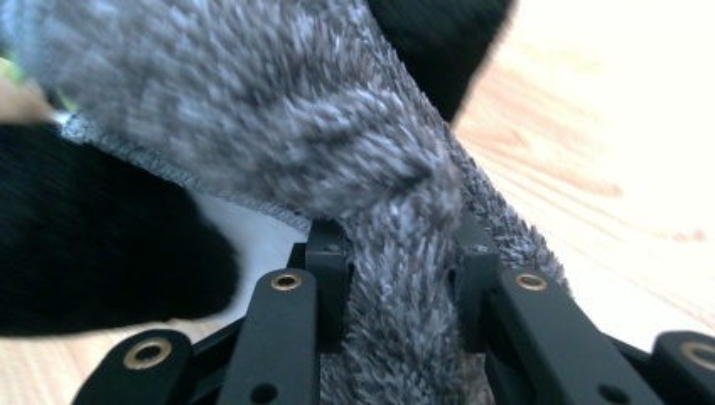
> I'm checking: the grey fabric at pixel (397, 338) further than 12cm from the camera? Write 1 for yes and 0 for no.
0
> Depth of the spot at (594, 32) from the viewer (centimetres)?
Looks like 20.4cm.
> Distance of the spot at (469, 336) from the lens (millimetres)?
I'd estimate 75mm.
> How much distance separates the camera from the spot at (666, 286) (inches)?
It's about 5.7in away.
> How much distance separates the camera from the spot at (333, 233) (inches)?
Its depth is about 3.2in.
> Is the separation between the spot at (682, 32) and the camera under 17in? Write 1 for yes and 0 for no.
1
